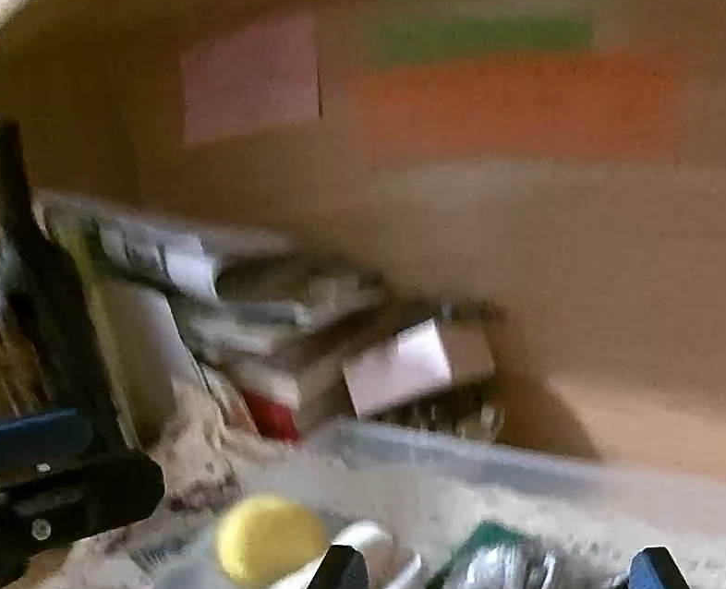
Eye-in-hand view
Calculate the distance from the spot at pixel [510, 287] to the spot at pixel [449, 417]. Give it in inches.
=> Measured point to point, the spot at pixel [510, 287] and the spot at pixel [449, 417] are 3.7 inches apart.
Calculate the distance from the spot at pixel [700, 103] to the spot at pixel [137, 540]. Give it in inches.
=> Measured point to point, the spot at pixel [700, 103] and the spot at pixel [137, 540] are 17.0 inches apart.
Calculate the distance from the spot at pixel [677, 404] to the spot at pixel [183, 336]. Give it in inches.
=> Measured point to point, the spot at pixel [677, 404] and the spot at pixel [183, 336] are 12.7 inches apart.
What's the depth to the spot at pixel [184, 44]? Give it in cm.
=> The distance between the lens and the spot at pixel [184, 44] is 45.3 centimeters.
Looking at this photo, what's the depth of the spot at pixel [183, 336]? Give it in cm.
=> The spot at pixel [183, 336] lies at roughly 35.7 centimeters from the camera.
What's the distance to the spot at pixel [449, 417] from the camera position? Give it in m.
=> The spot at pixel [449, 417] sits 0.346 meters from the camera.
